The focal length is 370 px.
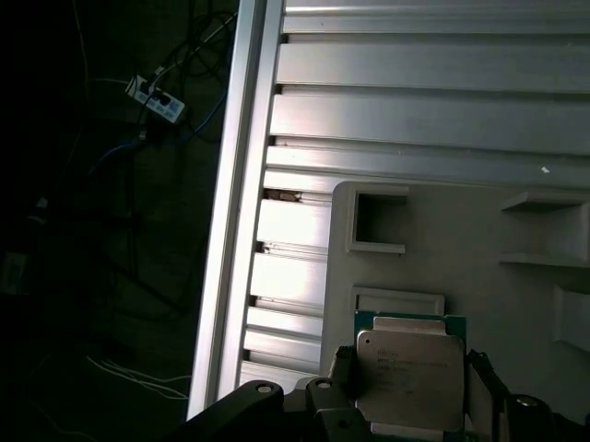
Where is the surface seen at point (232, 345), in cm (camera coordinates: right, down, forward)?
(-4.3, 8.4, 26.1)

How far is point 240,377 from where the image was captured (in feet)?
0.85

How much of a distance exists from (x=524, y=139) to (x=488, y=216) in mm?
55

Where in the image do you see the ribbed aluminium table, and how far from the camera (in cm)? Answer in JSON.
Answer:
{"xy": [415, 121], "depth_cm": 24.5}

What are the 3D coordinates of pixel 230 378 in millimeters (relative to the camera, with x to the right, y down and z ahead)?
(-45, 108, 259)

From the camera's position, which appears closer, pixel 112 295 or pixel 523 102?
pixel 523 102

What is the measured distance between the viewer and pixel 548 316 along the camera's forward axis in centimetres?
21.4

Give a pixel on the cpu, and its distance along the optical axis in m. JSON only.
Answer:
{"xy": [410, 378], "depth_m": 0.118}

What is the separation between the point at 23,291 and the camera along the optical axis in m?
1.36

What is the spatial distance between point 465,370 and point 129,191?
1.35 m

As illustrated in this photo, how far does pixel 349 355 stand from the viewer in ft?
0.40

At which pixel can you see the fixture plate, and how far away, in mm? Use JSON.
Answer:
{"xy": [442, 231], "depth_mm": 231}

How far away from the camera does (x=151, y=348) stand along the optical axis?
1211mm

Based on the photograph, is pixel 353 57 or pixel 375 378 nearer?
pixel 375 378

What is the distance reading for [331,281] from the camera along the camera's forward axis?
0.24 metres

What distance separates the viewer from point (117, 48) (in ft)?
4.47

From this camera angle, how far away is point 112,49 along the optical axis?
4.489 ft

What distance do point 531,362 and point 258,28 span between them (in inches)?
11.31

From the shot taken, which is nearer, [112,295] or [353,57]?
[353,57]

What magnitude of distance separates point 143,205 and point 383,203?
119.1 centimetres
